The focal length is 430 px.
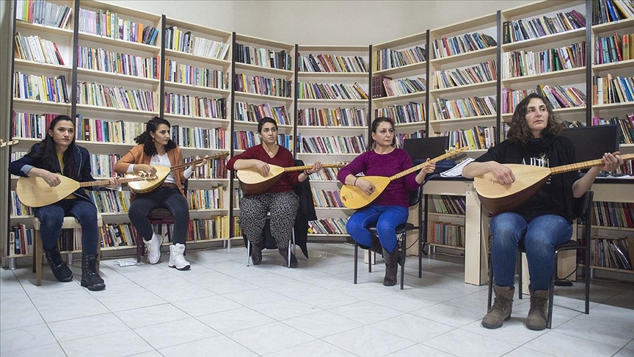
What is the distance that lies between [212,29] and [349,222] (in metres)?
2.60

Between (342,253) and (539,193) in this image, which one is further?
(342,253)

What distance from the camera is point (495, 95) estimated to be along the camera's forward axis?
13.1 ft

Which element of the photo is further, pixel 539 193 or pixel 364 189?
pixel 364 189

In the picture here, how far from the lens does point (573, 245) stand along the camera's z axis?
2023 millimetres

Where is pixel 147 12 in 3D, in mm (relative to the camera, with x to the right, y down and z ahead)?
(-1522, -1483, 3820)

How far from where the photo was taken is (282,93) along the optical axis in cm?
470

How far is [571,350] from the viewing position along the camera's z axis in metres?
1.70

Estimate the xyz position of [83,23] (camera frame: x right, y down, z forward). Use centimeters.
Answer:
(-194, -129, 354)

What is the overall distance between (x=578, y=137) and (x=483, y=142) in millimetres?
1066

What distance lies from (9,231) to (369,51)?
371 centimetres

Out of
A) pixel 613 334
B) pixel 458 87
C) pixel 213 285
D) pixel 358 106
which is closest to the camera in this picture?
pixel 613 334

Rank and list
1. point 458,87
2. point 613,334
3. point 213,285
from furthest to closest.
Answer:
point 458,87 → point 213,285 → point 613,334

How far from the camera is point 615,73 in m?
3.26

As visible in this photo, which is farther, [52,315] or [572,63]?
[572,63]

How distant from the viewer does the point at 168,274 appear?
3.01 m

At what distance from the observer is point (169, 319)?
6.65ft

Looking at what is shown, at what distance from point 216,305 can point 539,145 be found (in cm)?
189

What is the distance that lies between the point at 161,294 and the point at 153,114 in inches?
79.5

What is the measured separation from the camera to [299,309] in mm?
2213

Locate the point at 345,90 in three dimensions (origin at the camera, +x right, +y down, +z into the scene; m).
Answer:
(0.31, -0.98, 4.74)

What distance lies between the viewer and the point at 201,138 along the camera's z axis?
13.7ft

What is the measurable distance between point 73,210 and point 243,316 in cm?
152
